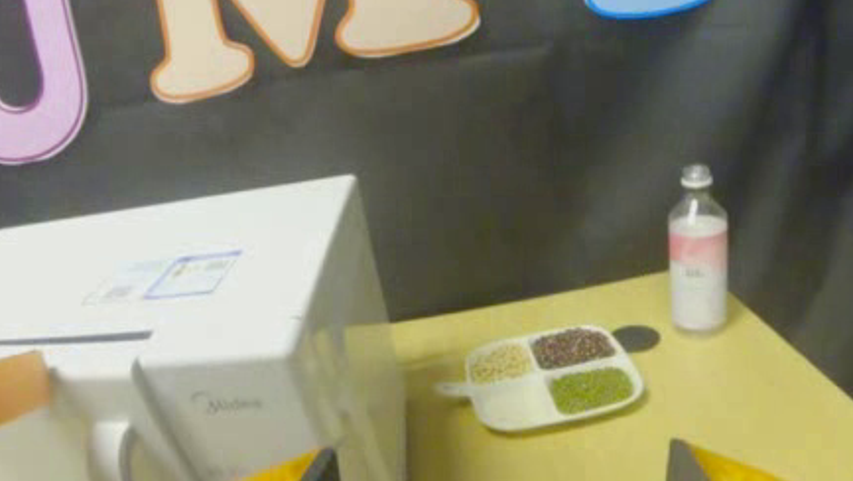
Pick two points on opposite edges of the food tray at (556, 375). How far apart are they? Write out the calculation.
Real size ≈ 16.2 cm
Edges: (463, 395), (631, 362)
Size in the image = sqrt((631 - 463)^2 + (395 - 362)^2) = 171 px
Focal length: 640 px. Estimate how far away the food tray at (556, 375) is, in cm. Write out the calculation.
Distance = focal length * real size / size in the image = 640 * 16.2 / 171 = 60.6 cm
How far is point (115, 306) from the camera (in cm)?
30.4
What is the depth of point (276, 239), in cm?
38.3
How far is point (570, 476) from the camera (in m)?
0.45
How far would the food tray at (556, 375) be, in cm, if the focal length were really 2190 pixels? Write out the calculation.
Distance = focal length * real size / size in the image = 2190 * 16.2 / 171 = 207.5 cm
